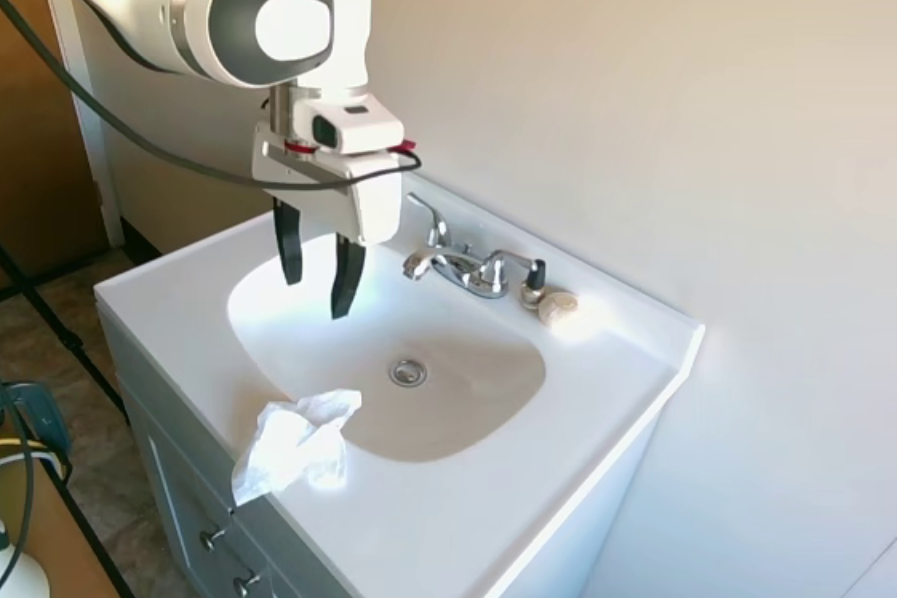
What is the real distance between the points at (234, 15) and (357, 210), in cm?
17.8
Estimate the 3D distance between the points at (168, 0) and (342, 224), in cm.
22.0
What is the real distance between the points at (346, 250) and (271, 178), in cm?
12.6
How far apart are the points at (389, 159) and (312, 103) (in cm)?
7.9
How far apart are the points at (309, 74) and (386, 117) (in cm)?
8.2
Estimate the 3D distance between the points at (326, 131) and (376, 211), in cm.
7.7
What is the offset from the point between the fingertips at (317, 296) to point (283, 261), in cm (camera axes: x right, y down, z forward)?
-3.7, -3.5, 1.8
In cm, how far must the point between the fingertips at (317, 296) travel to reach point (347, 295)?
5.7
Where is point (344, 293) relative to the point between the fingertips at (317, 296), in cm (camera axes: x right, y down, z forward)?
3.1, -0.8, -4.9
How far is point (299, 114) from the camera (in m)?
0.531
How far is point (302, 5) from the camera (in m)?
0.456
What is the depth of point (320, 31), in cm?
47.5
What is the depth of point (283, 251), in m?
0.663
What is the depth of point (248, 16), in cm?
43.1
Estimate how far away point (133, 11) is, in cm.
48.3
